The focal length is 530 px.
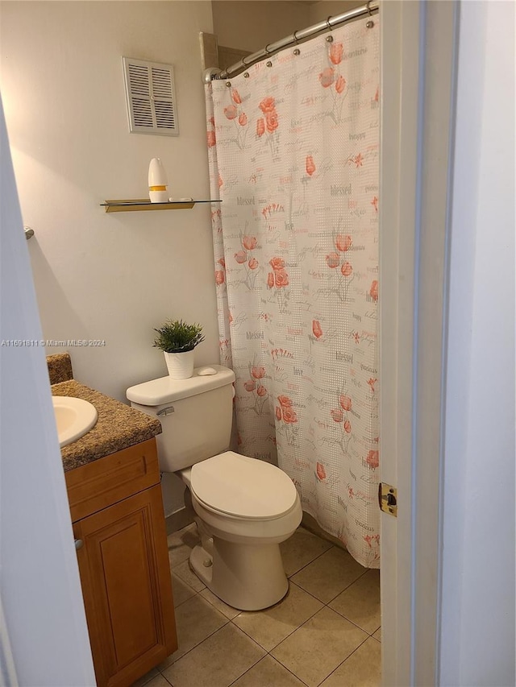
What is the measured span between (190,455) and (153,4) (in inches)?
66.8

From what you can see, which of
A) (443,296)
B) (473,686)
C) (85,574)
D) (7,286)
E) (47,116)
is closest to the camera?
(7,286)

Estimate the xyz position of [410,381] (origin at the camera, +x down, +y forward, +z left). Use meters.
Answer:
(0.06, 0.84, -0.24)

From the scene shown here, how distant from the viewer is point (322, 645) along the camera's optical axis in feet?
5.89

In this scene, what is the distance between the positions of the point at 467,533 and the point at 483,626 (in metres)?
0.26

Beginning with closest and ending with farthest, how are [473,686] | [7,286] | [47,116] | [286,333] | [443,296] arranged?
1. [7,286]
2. [443,296]
3. [473,686]
4. [47,116]
5. [286,333]

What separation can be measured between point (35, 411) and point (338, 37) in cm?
157

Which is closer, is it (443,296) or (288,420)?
(443,296)

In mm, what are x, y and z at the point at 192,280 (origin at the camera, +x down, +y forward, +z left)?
(-267, 2270, 279)

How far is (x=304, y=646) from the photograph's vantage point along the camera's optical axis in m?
1.80

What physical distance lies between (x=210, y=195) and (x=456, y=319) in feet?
5.43

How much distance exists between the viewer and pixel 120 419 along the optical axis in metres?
1.54

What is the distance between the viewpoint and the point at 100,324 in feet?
6.64

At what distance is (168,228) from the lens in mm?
2152

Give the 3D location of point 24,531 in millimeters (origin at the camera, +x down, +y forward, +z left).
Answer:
(182, 519, 227)

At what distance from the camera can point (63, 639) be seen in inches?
22.4

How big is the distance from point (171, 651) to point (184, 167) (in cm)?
176

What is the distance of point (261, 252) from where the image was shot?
2.15 m

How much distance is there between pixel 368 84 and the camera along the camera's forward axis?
1.58 m

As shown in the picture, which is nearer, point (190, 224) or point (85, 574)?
point (85, 574)

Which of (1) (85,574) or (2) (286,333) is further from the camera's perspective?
(2) (286,333)

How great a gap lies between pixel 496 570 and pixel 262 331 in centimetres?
140

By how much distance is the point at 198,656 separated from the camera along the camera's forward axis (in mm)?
1777
